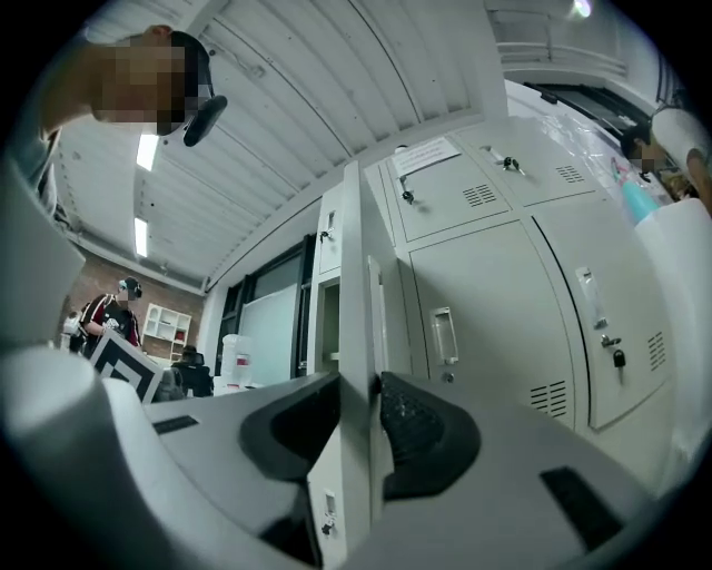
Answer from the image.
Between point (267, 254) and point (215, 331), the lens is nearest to point (267, 254).
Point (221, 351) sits 2.70 m from the camera.
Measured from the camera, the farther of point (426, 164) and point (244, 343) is point (244, 343).
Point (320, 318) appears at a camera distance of 0.49 m.
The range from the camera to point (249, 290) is 2.79 m.
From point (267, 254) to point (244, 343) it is 1.50 m.
